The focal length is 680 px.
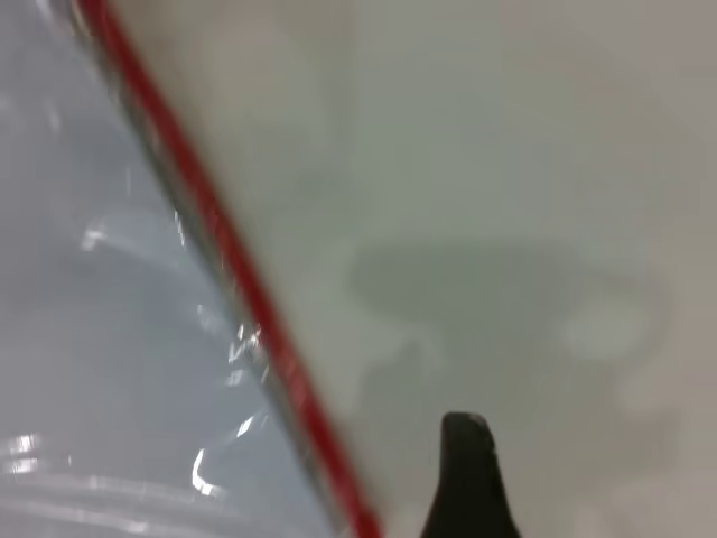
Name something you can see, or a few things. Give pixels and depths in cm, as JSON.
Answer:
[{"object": "zipper", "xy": [225, 257], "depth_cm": 27.6}]

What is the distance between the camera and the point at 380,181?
278 millimetres

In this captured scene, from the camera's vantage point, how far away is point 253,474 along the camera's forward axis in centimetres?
27.9

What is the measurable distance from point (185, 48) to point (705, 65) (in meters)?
0.21

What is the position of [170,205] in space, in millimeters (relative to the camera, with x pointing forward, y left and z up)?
(274, 73, 28)

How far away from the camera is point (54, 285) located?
273 mm

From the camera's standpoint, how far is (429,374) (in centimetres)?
28.2

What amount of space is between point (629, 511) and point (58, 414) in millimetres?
237

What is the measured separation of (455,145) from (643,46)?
0.09 m

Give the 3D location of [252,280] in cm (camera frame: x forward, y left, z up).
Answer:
(27.7, 4.1, -0.2)

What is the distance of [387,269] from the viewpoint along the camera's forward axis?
0.919 ft

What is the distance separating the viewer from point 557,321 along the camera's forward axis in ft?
0.93

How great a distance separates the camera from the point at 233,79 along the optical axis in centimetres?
27.3

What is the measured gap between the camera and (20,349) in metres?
0.27

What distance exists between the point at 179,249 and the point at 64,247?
0.04 meters
